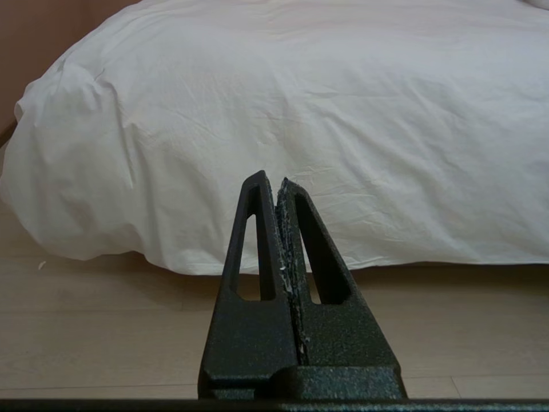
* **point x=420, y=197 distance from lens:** 756 mm
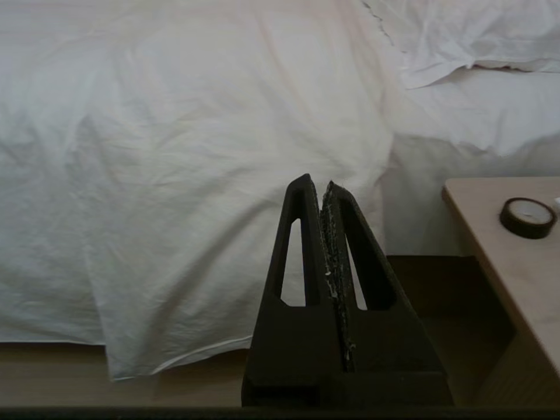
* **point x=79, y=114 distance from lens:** 512 mm
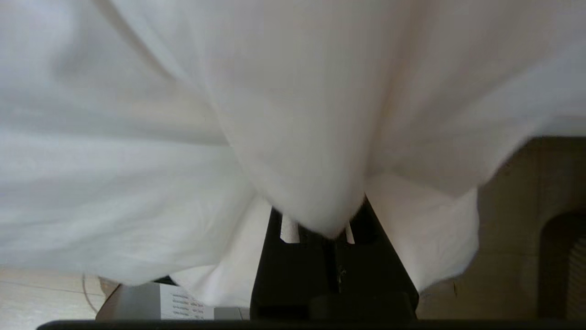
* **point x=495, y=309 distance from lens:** 602 mm
